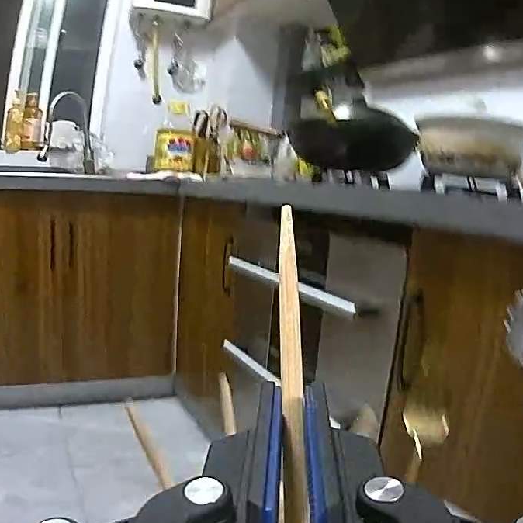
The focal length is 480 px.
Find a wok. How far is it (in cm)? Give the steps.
Position in the image: (365, 140)
Edges: (350, 171), (355, 99)
Apparent span = sqrt((355 - 350)^2 + (171 - 99)^2) = 72 px
Real span ≈ 18.5 cm
Depth = focal length * real span / apparent span = 480 * 18.5 / 72 = 123.3 cm
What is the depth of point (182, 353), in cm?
161.5
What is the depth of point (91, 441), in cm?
132.2
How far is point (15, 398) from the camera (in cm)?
140.0
